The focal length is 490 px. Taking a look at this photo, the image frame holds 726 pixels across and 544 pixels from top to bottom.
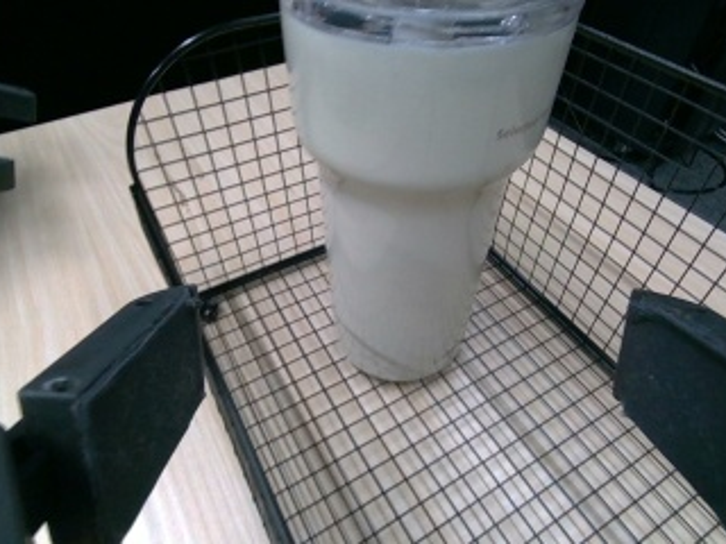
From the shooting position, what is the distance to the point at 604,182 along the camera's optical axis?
1.371ft

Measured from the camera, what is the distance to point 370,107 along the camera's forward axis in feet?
0.487

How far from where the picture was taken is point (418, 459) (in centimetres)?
25.3

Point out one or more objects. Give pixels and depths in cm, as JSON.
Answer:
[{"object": "basket", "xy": [221, 307], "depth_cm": 32.3}, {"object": "tumbler", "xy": [425, 193], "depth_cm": 16.9}]

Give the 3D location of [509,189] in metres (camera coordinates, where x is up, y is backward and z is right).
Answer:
(0.069, -0.413, 0.122)

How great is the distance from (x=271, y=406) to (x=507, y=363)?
13.9cm

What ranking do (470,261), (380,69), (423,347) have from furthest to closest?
(423,347)
(470,261)
(380,69)

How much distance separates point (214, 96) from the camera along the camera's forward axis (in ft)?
1.726

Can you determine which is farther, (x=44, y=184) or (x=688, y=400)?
(x=44, y=184)

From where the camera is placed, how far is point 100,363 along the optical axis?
0.066m

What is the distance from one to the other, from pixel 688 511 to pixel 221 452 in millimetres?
232

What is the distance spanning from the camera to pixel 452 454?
25.5 cm

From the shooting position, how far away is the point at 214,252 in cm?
35.9

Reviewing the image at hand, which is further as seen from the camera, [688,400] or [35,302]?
[35,302]

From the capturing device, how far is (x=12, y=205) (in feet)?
1.294

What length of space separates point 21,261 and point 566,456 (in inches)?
14.85

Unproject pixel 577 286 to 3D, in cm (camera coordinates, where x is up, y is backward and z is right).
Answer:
(-1.0, -33.7, 14.6)

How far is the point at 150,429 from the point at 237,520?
0.608 feet
